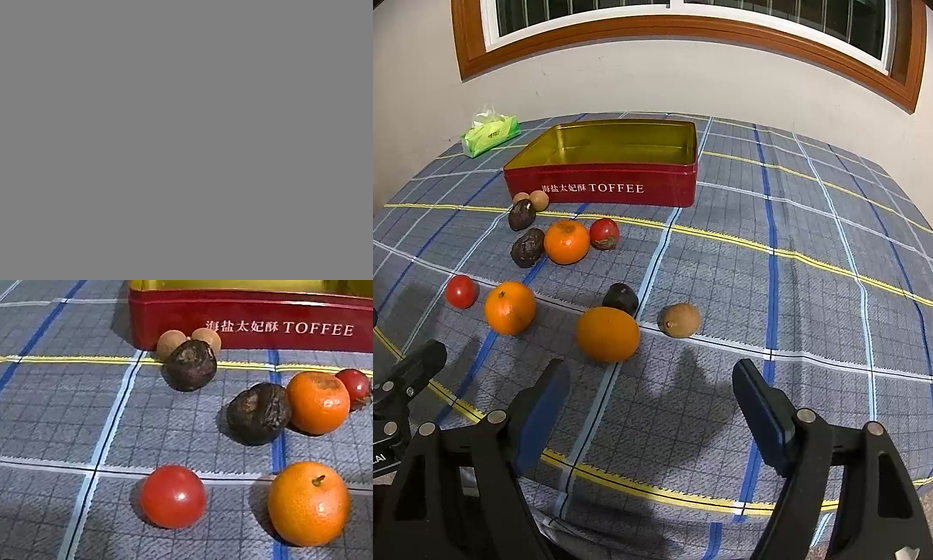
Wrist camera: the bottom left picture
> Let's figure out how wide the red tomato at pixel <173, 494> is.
~1.3 in
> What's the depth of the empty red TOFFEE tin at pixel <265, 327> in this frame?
~11.2 in
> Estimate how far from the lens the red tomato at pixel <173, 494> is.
~6.8 in
